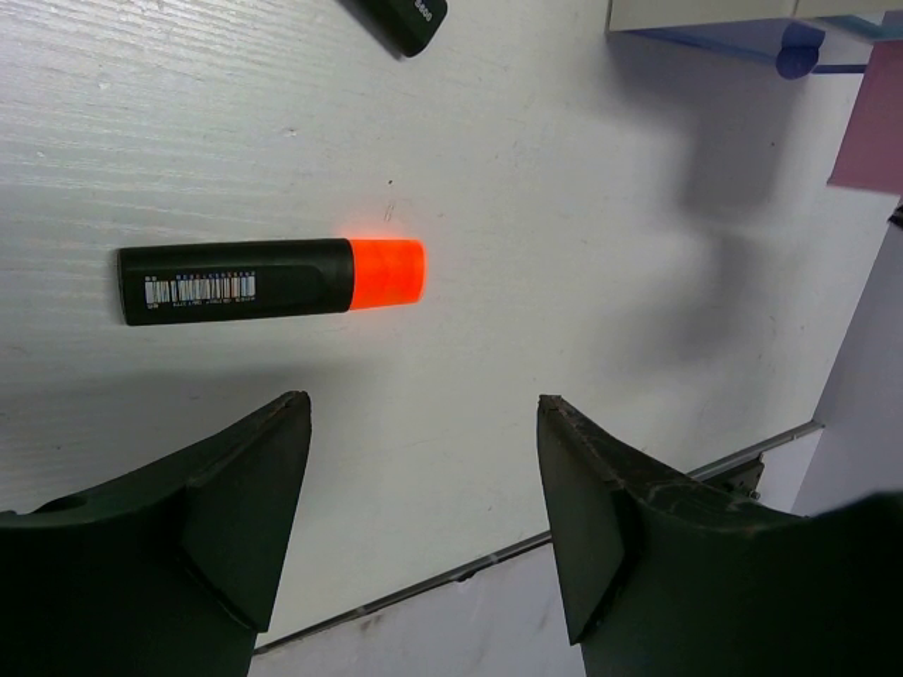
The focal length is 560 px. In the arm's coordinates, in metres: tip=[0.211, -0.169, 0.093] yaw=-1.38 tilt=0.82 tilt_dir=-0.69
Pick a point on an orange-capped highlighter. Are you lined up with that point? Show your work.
Orange-capped highlighter: pixel (230, 281)
Spot straight below the gripper: (289, 322)
Offset right in the picture ≈ -0.023 m
Offset up in the picture ≈ 0.024 m
Picture right, in the arm's axes = (cos(yaw), sin(yaw)) = (cos(-1.38), sin(-1.38)) = (0.190, -0.982)
Picture up, in the arm's axes = (-sin(yaw), cos(yaw)) = (0.982, 0.190)
Move = offset right × picture right + offset up × picture up = -0.023 × (0.190, -0.982) + 0.024 × (0.982, 0.190) = (0.019, 0.027) m
New position = tip + move = (0.211, -0.169) + (0.019, 0.027) = (0.230, -0.142) m
Distance to move = √(0.019² + 0.027²) = 0.033 m
Lined up (within 0.02 m)? 0.033 ≥ 0.02, so no
